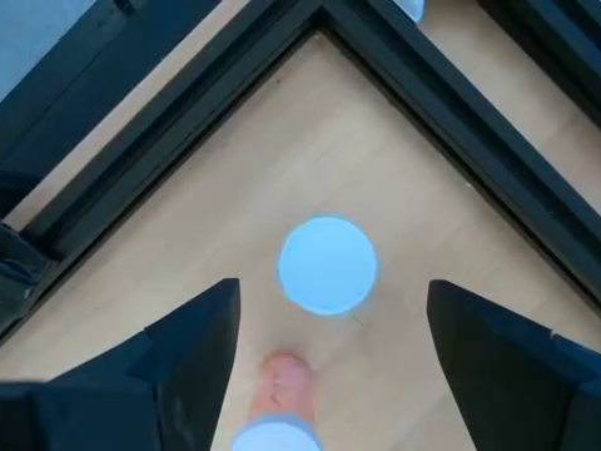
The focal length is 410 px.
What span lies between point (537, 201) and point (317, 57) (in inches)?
3.98

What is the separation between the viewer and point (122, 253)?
0.552ft

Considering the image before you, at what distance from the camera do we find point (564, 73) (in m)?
0.158

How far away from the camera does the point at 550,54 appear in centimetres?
15.7

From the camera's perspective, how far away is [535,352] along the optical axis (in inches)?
2.57

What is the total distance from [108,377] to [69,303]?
0.133 meters

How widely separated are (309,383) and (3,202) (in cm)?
15.2

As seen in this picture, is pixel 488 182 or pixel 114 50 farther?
pixel 114 50

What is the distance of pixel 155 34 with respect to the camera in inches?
20.33

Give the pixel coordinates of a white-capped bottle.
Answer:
(278, 435)

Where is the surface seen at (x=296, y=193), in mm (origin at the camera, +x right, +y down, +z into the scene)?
(-2, -13, 167)

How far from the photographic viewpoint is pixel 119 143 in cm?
14.8

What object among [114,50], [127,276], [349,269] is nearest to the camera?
[349,269]

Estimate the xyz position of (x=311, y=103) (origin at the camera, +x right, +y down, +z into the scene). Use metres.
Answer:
(0.004, -0.050, 0.165)

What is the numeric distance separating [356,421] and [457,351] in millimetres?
97

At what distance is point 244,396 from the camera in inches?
6.70

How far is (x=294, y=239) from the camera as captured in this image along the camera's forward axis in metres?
0.107
